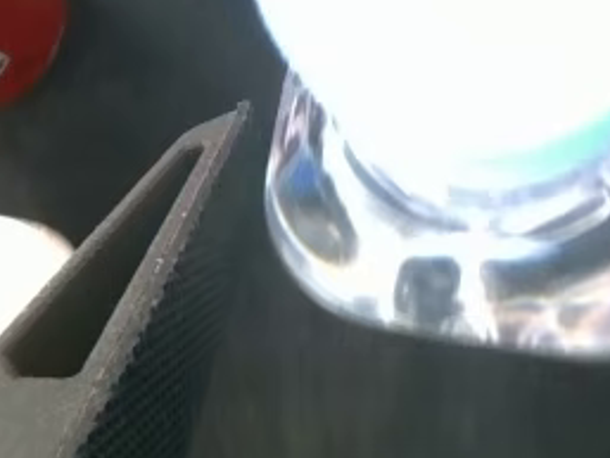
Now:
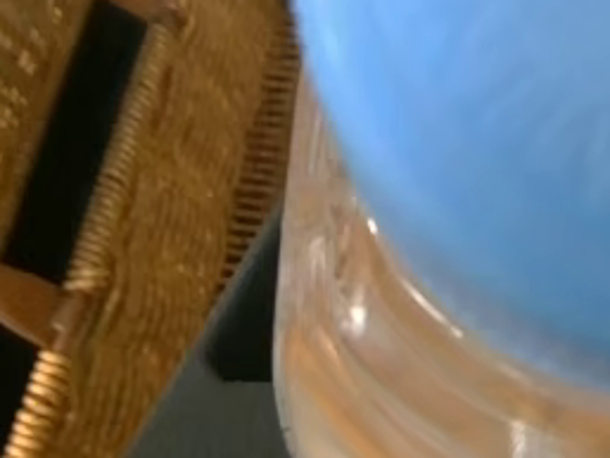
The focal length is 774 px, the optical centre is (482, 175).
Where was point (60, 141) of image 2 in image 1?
out of view
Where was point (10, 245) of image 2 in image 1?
out of view
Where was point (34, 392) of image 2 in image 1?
out of view
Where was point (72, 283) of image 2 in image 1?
out of view
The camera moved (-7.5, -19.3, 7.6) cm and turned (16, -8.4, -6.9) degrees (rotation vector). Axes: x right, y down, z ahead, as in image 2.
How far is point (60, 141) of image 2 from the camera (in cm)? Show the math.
Match in image 1: out of view, so can't triangulate
Depth by eye ≈ 33.0 cm
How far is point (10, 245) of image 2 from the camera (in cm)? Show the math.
Match in image 1: out of view, so can't triangulate
Depth by eye ≈ 31.0 cm
